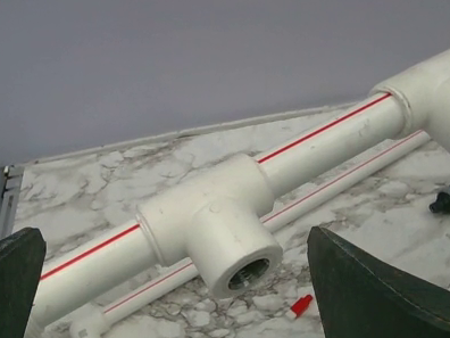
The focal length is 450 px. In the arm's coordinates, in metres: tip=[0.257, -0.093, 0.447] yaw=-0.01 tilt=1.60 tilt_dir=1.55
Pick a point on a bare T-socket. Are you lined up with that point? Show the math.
Bare T-socket: at (221, 237)
Going straight down, the gripper lands: below the image
Gap right in the image ≈ 0.014 m
Gap up in the image ≈ 0.024 m
Image right, in the arm's axes = (cos(yaw), sin(yaw)) = (cos(-0.01), sin(-0.01)) = (1.000, -0.010)
Image up, in the arm's axes = (-sin(yaw), cos(yaw)) = (0.010, 1.000)
Move = gap right × image right + gap up × image up = 0.014 × (1.000, -0.010) + 0.024 × (0.010, 1.000) = (0.014, 0.024) m
Goal = tip + move = (0.257, -0.093) + (0.014, 0.024) = (0.271, -0.069) m
Distance to move = √(0.014² + 0.024²) = 0.028 m
Lined up (within 0.02 m)? 0.028 ≥ 0.02, so no
